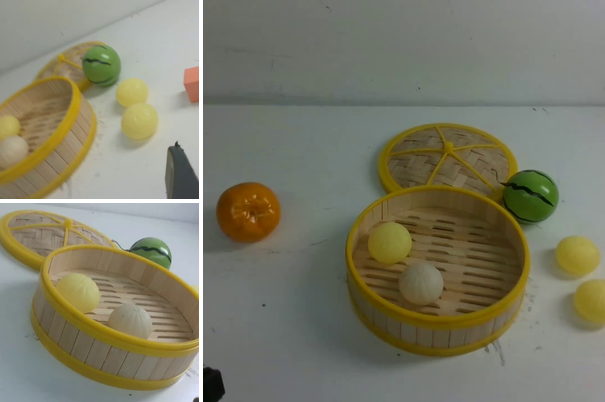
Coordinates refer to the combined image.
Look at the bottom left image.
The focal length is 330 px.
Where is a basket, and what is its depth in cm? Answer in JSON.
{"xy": [104, 331], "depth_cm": 32.6}
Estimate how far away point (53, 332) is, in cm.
36.2
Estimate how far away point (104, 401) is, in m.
0.343
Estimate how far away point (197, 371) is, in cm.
43.8
